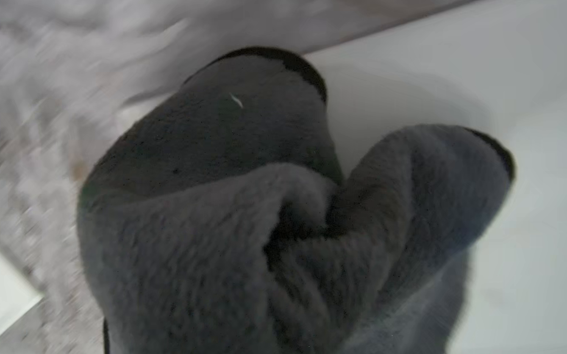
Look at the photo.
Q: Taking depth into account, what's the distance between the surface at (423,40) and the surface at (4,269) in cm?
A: 26.1 centimeters.
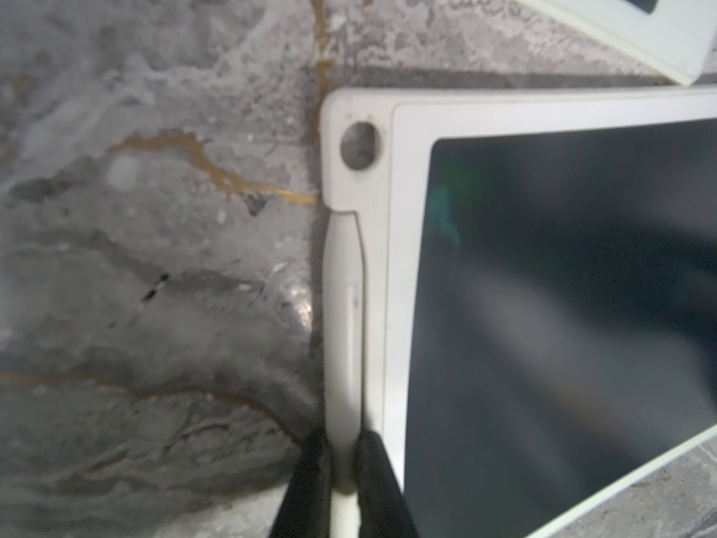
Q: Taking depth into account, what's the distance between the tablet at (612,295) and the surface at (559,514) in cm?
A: 8.7 centimeters.
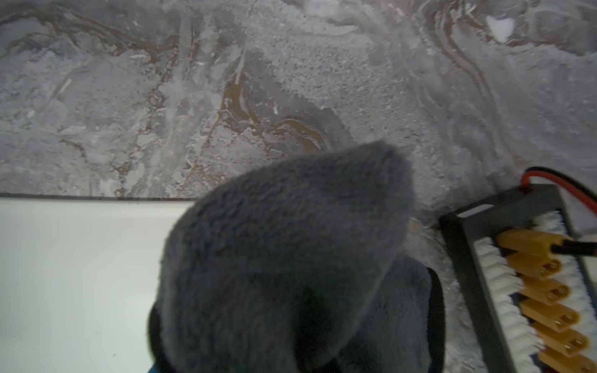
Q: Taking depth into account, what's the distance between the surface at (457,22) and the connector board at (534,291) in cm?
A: 17.5 centimeters.
